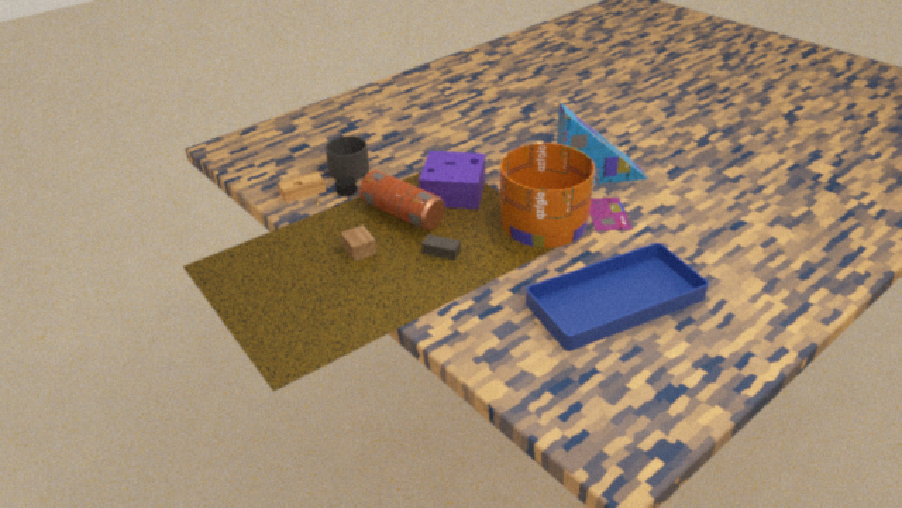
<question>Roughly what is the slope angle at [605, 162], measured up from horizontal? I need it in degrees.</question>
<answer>90</answer>
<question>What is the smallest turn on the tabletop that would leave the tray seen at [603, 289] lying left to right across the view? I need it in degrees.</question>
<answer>25</answer>
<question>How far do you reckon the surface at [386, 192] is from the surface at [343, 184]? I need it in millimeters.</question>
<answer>110</answer>
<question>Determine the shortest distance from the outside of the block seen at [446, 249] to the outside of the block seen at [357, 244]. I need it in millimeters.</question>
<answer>65</answer>
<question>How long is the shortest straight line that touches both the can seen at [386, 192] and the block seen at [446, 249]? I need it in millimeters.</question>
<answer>21</answer>
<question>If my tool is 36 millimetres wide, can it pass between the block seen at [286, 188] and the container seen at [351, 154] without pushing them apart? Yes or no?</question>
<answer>No</answer>
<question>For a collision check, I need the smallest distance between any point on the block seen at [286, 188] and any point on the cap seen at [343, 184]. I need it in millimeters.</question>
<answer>17</answer>
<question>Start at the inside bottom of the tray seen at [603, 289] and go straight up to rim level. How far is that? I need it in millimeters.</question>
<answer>23</answer>
